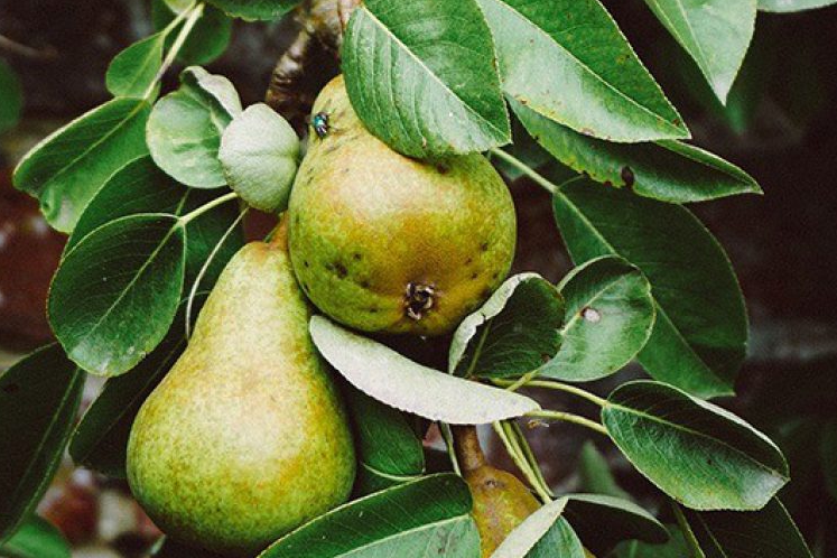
Looking at this photo, what's the depth of the green leaf at <639, 163>? Measure in centimeters. about 43.1 cm
Checking: how far is the spot at pixel <290, 429> from my camera right now? Measure in centimeters. about 38.7 cm
distance camera the green pear at <393, 228>
Measure in centimeters. about 37.7 cm
Q: distance between the green leaf at <639, 163> and the spot at pixel <668, 238>? Measure in centimeters. about 4.5 cm
Please identify which of the spot at pixel <668, 238> and the spot at pixel <394, 297> is nearest the camera. the spot at pixel <394, 297>
Range to the spot at pixel <364, 177>? Measure in centimeters. about 38.2 cm
How far is it from the green pear at <393, 228> over to the spot at pixel <364, 177>? Measure in centimeters. about 1.6 cm
What's the spatial distance between the spot at pixel <394, 297> and the spot at pixel <290, 429>? Measure in centimeters. about 4.5 cm
